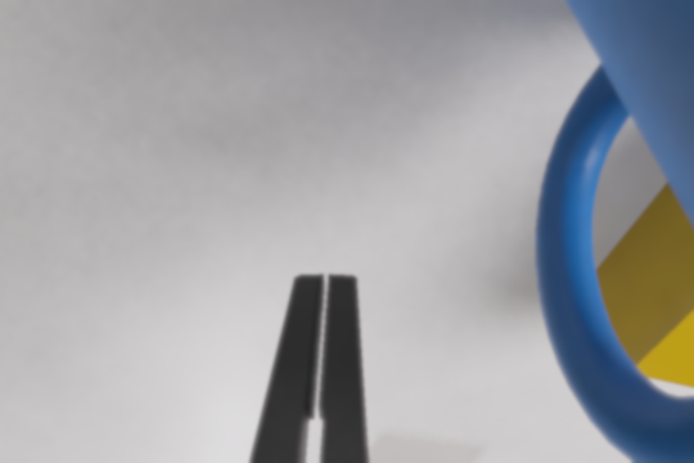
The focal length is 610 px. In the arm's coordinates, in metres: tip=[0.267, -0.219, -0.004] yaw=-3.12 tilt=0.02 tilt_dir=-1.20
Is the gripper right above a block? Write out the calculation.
Block: pixel (672, 300)
Where the gripper would land: (336, 176)
Offset right in the picture ≈ 0.079 m
Offset up in the picture ≈ -0.015 m
Picture right, in the arm's axes = (cos(yaw), sin(yaw)) = (cos(-3.12), sin(-3.12)) = (-1.000, -0.022)
Picture up, in the arm's axes = (-sin(yaw), cos(yaw)) = (0.022, -1.000)
Move = offset right · picture right + offset up · picture up = 0.079 · (-1.000, -0.022) + (-0.015) · (0.022, -1.000) = (-0.079, 0.013) m
New position = tip + move = (0.267, -0.219) + (-0.079, 0.013) = (0.188, -0.206) m
Distance to move = √((-0.079)² + 0.013²) = 0.080 m
Lined up (within 0.02 m)? 0.080 ≥ 0.02, so no
